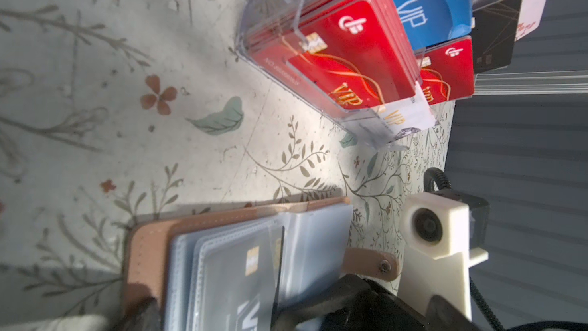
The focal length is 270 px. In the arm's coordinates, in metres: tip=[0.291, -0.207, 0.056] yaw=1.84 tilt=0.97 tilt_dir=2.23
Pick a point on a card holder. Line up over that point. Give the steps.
Card holder: at (147, 250)
Where the gripper would land: (222, 279)
Offset right in the image ≈ -0.026 m
Offset up in the image ≈ 0.021 m
Image right, in the arm's axes = (cos(yaw), sin(yaw)) = (cos(1.84), sin(1.84)) = (-0.266, 0.964)
Image up, in the arm's axes = (-sin(yaw), cos(yaw)) = (-0.964, -0.266)
Move = offset right · image right + offset up · image up = -0.026 · (-0.266, 0.964) + 0.021 · (-0.964, -0.266) = (-0.013, -0.031) m
Target = tip + move = (0.291, -0.207) + (-0.013, -0.031) = (0.278, -0.238) m
Distance to move = √((-0.013)² + (-0.031)²) = 0.034 m
Lined up before the move (within 0.02 m)? 0.034 ≥ 0.02, so no
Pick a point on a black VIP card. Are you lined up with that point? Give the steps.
Black VIP card: at (239, 292)
Where the gripper would land: (222, 279)
Offset right in the image ≈ 0.010 m
Offset up in the image ≈ -0.011 m
Image right, in the arm's axes = (cos(yaw), sin(yaw)) = (cos(1.84), sin(1.84)) = (-0.266, 0.964)
Image up, in the arm's axes = (-sin(yaw), cos(yaw)) = (-0.964, -0.266)
Move = offset right · image right + offset up · image up = 0.010 · (-0.266, 0.964) + (-0.011) · (-0.964, -0.266) = (0.008, 0.013) m
Target = tip + move = (0.291, -0.207) + (0.008, 0.013) = (0.299, -0.194) m
Distance to move = √(0.008² + 0.013²) = 0.015 m
Lined up (within 0.02 m)? 0.015 < 0.02, so yes
